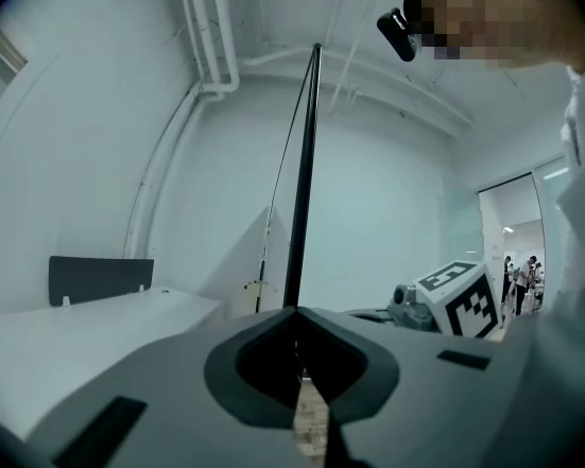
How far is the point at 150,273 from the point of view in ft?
3.284

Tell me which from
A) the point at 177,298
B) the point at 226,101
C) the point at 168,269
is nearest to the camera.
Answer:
the point at 177,298

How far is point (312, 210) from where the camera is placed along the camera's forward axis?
1.467 metres

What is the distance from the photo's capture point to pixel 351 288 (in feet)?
4.703

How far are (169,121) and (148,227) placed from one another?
928 millimetres

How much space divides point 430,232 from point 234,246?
2.146 meters

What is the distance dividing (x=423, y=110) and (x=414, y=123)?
35.6 cm

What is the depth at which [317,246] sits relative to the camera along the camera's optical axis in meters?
1.442

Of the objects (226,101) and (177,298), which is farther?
(226,101)

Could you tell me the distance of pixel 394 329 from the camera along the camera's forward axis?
0.237 feet

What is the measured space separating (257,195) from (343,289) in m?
1.179

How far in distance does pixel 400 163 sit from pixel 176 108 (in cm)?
243.8

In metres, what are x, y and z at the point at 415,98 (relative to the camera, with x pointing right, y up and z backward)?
(1.619, 1.768, -1.380)

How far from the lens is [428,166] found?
1.657 m

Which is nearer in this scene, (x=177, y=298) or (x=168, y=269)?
(x=177, y=298)

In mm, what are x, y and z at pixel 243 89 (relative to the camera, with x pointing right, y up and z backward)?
(-610, 1789, -1522)

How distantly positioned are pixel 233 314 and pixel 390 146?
2.492m

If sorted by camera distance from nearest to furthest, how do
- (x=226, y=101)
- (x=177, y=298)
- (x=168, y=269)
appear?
(x=177, y=298), (x=168, y=269), (x=226, y=101)

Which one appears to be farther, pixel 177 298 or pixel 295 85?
pixel 295 85

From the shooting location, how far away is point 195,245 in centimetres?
130.9

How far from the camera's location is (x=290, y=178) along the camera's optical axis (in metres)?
1.463

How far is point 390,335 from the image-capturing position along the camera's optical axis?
7.0 centimetres

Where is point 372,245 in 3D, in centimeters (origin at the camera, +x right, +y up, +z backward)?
(78.3, -11.9, -148.4)
